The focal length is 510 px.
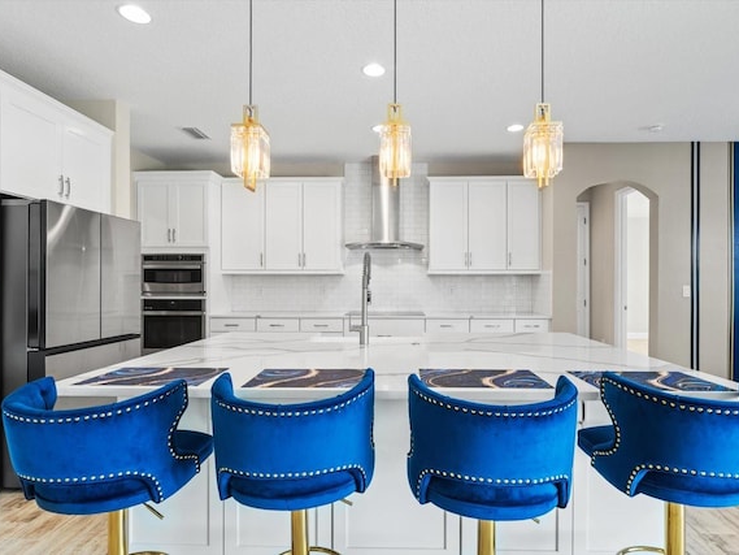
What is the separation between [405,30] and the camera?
2751 millimetres

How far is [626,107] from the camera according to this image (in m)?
3.91

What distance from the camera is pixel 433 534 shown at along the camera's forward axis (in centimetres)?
194

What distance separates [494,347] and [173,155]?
427cm

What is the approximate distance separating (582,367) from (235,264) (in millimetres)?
4216

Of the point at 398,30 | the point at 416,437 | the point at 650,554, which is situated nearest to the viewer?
the point at 416,437

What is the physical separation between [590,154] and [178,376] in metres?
4.49

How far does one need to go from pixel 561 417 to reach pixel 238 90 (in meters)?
3.16

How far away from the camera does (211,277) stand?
17.3ft

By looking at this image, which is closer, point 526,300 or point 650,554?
point 650,554

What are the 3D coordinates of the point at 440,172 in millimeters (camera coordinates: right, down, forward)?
(803, -1180, 5733)

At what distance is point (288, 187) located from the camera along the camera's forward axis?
5.50 metres

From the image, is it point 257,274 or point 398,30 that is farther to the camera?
point 257,274

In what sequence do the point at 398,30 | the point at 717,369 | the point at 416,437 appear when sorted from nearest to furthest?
the point at 416,437, the point at 398,30, the point at 717,369

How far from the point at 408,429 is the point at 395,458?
0.12m

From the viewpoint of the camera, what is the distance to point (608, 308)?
623 centimetres

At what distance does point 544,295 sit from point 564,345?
2646 mm

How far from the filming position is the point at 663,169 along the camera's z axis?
496cm

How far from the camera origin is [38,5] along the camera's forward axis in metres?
2.55

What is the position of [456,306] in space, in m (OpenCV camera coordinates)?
(0.98, 0.32, 5.74)

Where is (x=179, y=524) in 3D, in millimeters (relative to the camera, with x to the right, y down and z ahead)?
(-728, 949, 1983)

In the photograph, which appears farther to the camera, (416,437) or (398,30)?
(398,30)

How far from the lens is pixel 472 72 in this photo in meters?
3.28
